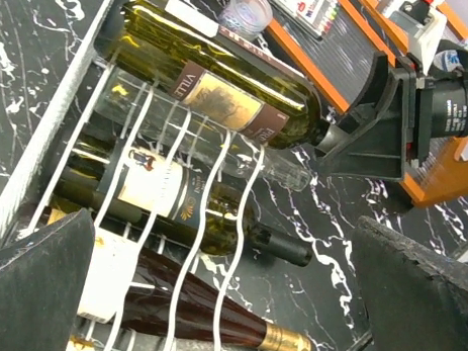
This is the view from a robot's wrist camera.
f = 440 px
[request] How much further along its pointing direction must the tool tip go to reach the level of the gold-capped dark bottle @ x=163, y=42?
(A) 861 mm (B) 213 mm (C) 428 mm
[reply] (B)
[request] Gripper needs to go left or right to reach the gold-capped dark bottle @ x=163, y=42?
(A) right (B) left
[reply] (B)
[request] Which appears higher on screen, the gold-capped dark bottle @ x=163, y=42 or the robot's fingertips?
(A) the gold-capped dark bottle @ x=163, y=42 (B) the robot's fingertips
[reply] (A)
